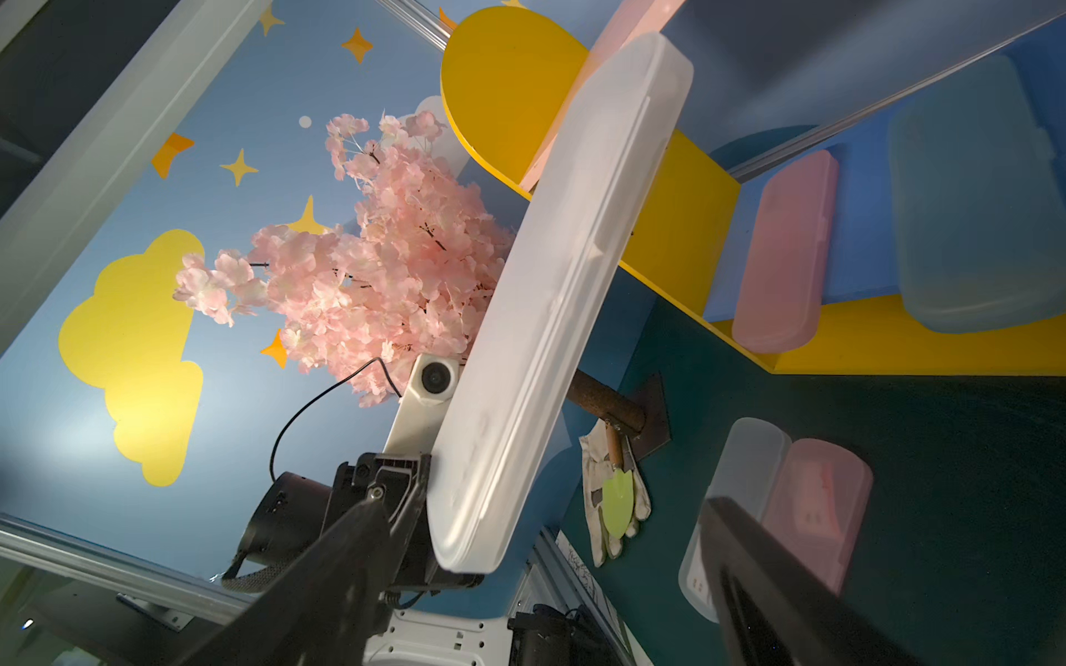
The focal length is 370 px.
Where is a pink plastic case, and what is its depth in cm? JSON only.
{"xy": [779, 306], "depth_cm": 34.7}
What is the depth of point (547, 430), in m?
0.14
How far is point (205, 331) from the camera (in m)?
0.65
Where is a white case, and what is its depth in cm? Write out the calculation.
Position in the image: (586, 204)
Opposite edges: (442, 565), (654, 34)
Size in the image = √((654 − 442)² + (565 − 34)²) = 572 px
Actual size ≈ 20.6 cm
Depth = focal length × actual size / size in the image = 370 × 20.6 / 572 = 13.3 cm
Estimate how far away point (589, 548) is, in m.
0.66
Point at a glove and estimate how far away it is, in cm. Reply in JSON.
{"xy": [597, 470], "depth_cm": 72.2}
